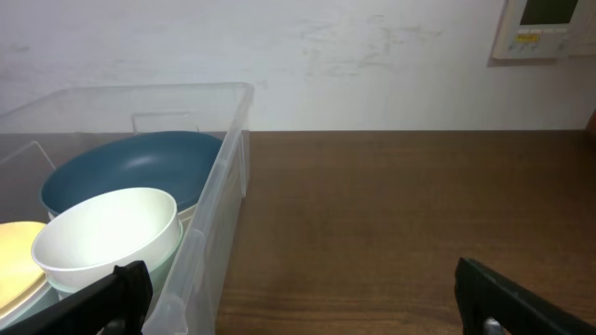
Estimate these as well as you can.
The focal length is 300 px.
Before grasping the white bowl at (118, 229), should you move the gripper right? No.
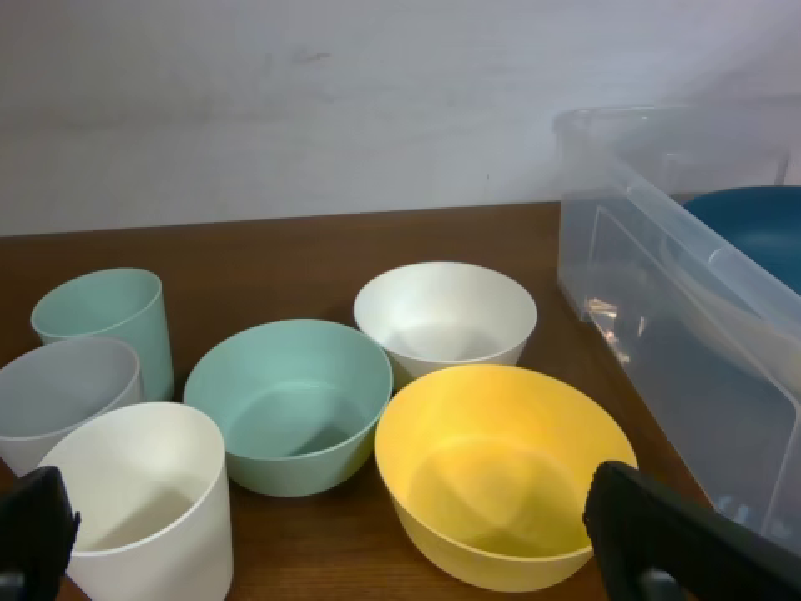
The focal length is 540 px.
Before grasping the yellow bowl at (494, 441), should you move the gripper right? Yes.
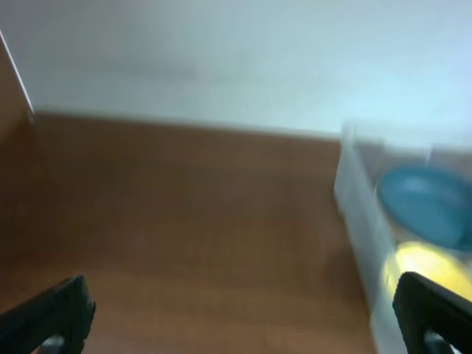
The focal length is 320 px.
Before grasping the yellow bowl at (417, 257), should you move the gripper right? Yes.
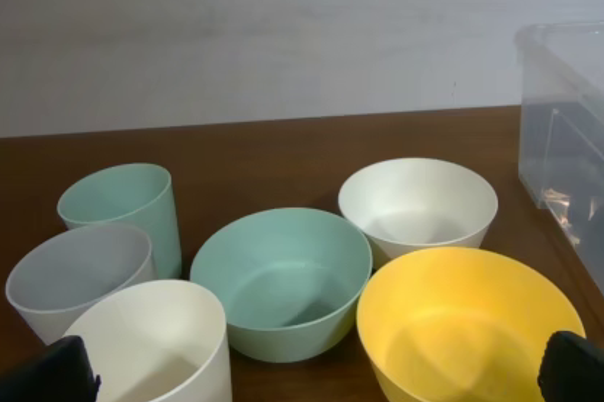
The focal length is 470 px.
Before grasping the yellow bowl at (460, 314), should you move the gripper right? Yes.
